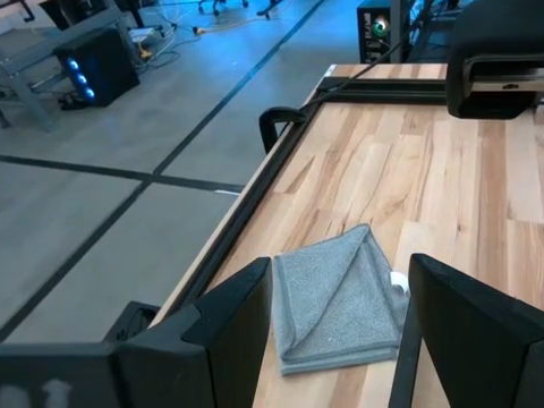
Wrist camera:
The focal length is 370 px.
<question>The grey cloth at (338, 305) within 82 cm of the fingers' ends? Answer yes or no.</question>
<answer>yes</answer>
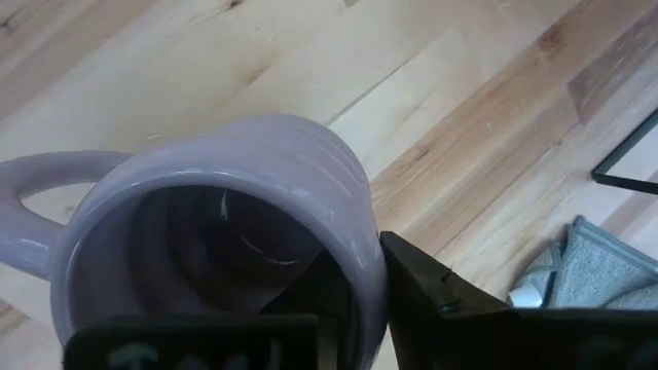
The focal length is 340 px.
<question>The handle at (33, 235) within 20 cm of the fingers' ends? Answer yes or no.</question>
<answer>yes</answer>
